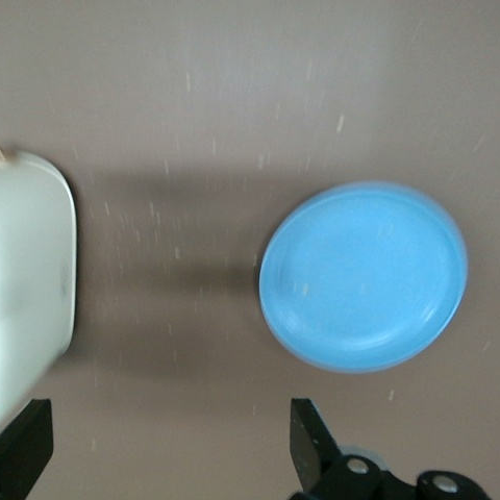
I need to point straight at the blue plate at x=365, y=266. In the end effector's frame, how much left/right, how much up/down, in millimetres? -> right 184, up 28
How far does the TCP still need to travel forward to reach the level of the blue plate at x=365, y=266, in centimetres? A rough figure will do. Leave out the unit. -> 26
